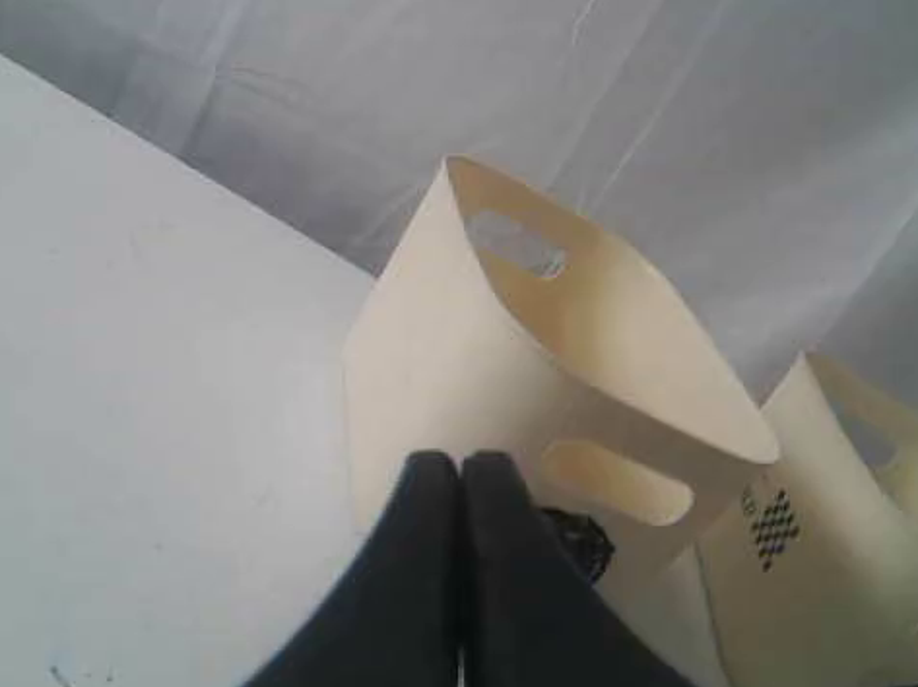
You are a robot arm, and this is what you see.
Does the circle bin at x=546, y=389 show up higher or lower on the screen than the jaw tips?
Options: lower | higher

higher

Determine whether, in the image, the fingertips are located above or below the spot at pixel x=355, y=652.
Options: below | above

above

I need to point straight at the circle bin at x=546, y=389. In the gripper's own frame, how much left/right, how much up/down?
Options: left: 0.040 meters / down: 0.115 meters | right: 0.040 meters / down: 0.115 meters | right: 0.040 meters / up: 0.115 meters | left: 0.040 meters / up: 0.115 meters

right: 0.040 meters / down: 0.115 meters

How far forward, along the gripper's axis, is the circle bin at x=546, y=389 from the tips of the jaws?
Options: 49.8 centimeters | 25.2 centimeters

25.2 centimeters

